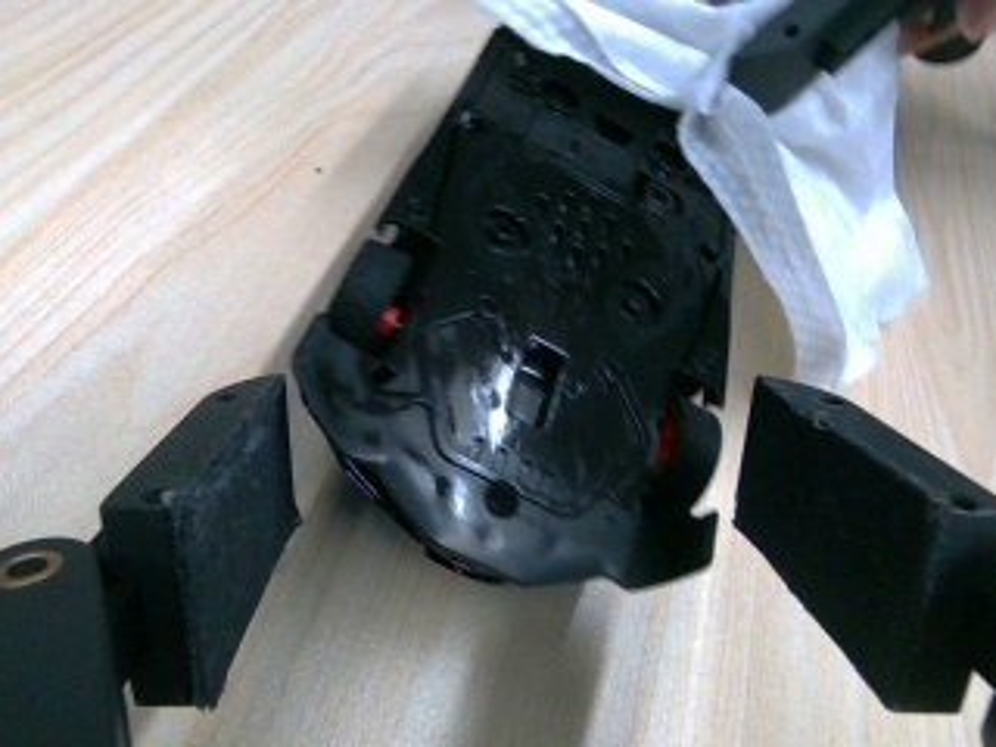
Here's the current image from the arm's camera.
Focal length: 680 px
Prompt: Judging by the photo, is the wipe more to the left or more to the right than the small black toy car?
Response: right

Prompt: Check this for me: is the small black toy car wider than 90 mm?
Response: No.

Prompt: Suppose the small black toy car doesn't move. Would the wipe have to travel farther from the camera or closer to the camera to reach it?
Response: closer

